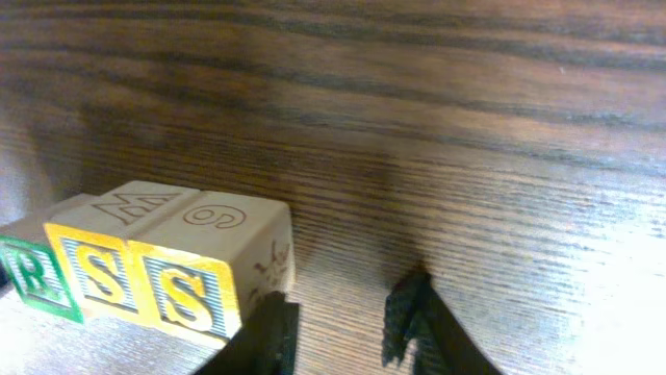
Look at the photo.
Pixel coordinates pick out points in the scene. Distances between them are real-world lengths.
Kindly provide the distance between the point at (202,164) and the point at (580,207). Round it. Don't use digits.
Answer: ten centimetres
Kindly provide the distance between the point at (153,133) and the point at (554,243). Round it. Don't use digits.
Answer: twelve centimetres
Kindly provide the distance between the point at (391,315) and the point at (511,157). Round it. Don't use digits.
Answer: six centimetres
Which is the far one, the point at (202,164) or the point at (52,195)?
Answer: the point at (52,195)
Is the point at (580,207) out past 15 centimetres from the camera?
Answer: no
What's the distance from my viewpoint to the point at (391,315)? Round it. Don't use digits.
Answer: ten centimetres
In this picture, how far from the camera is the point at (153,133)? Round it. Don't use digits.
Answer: eleven centimetres
